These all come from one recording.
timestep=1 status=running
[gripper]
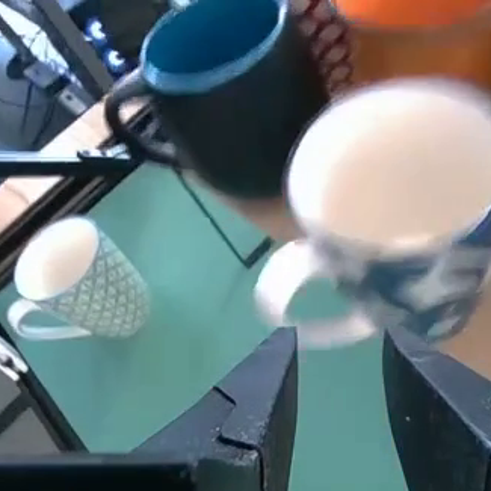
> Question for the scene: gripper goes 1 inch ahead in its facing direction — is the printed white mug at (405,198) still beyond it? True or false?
True
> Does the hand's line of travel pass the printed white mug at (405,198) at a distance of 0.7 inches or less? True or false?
False
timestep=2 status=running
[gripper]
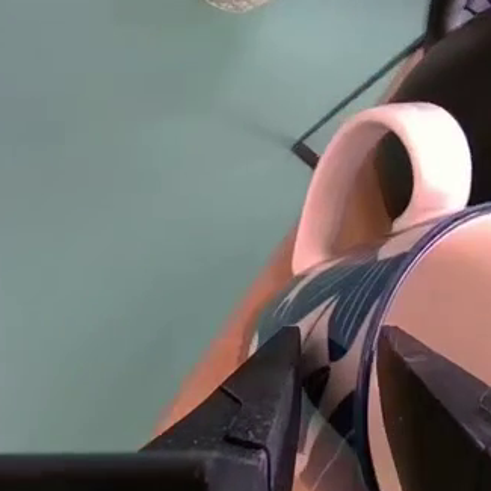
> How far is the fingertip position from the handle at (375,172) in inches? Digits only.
2.2
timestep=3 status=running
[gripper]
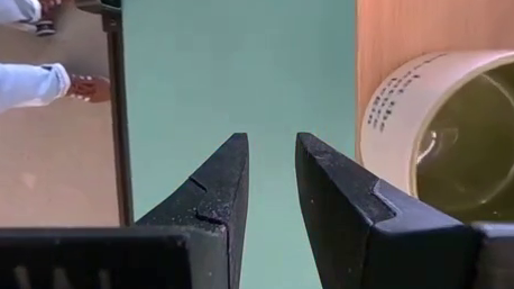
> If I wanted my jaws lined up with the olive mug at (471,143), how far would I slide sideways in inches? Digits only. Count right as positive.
5.0
